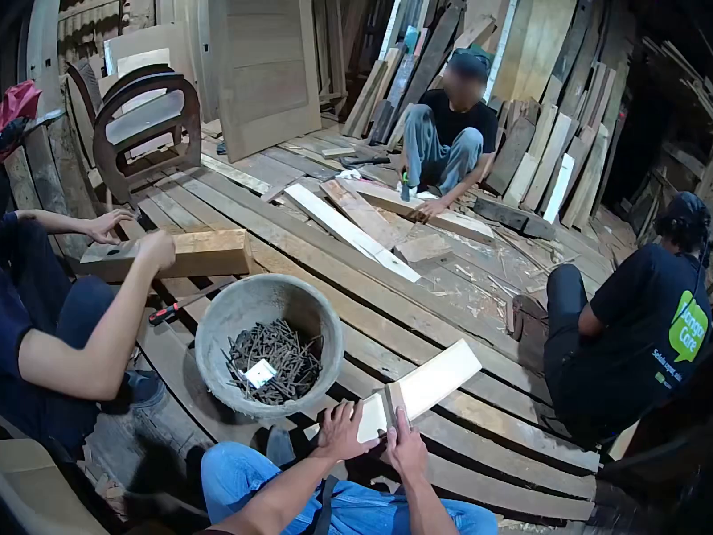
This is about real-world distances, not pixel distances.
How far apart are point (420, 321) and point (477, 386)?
25.4 cm

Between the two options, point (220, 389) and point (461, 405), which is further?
point (461, 405)

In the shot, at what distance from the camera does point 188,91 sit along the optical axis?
0.860 m

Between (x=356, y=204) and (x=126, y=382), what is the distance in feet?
3.591

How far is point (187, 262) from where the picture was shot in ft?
2.263

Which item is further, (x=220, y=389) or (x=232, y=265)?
(x=232, y=265)

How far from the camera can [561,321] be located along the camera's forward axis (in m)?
0.674

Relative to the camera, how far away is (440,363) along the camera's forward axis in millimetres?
681

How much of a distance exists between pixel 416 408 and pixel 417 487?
0.738 ft

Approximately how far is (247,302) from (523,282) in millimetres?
1122

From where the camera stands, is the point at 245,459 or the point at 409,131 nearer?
the point at 245,459

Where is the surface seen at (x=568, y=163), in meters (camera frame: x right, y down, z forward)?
(1.363, -0.665, 1.272)

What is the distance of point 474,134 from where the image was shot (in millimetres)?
986

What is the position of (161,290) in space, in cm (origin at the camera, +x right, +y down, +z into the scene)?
(-68.2, 8.3, 77.8)

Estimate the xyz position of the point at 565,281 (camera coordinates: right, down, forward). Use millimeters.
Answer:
(737, 53, 759)

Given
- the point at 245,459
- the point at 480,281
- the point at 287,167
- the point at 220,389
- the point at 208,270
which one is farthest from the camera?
the point at 287,167

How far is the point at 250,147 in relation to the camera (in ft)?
4.500

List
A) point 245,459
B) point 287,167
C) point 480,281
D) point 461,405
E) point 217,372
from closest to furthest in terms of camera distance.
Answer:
point 245,459 → point 217,372 → point 461,405 → point 480,281 → point 287,167

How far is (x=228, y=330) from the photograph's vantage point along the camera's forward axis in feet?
1.829

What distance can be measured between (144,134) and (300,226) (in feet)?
3.101

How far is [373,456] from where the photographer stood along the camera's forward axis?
1.943ft

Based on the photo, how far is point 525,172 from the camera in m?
1.395

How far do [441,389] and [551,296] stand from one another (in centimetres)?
53.4
